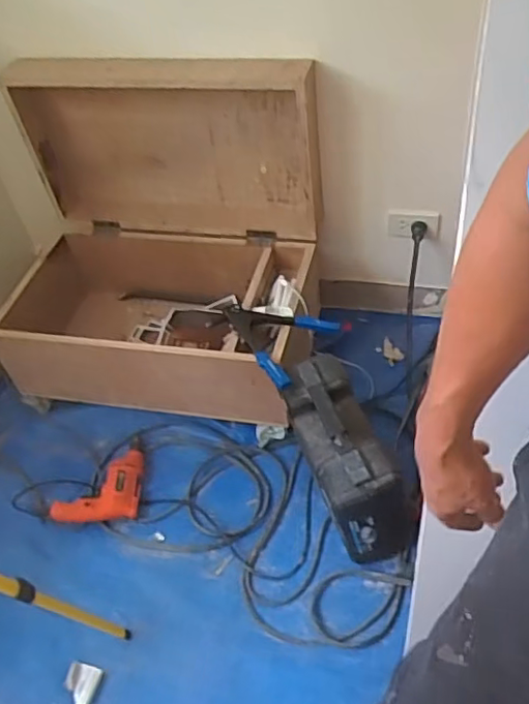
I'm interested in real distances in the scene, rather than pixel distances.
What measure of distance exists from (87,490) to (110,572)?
19.1 cm

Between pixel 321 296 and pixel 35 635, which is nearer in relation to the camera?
pixel 35 635

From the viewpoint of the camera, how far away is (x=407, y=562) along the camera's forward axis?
124.3 cm

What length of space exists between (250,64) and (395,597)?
1.080 m

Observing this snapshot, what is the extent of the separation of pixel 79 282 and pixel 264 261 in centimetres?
55.3

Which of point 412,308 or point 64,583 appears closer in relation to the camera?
point 64,583

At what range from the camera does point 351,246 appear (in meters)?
1.548

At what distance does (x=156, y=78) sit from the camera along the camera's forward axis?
1.298 m

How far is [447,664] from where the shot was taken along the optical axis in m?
0.536

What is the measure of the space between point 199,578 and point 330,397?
1.497 ft

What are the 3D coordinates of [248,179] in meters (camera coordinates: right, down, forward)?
(-0.036, -0.408, 1.481)

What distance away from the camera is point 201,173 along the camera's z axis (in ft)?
4.908

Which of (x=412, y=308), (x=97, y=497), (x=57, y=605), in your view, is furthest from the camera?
(x=412, y=308)

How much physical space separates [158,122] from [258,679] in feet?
3.785

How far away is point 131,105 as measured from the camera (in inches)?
53.72

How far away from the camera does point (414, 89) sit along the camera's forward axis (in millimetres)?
1289

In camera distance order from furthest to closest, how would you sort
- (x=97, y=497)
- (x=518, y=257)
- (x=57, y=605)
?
(x=97, y=497)
(x=57, y=605)
(x=518, y=257)

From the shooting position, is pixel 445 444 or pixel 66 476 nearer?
pixel 445 444

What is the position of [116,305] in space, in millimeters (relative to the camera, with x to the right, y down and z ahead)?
(-394, -124, 1683)

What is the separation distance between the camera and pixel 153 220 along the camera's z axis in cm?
160.1

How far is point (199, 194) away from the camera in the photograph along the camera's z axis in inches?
60.80

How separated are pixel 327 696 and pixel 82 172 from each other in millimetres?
1239

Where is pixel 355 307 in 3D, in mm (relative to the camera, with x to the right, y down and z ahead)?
(252, -123, 1717)
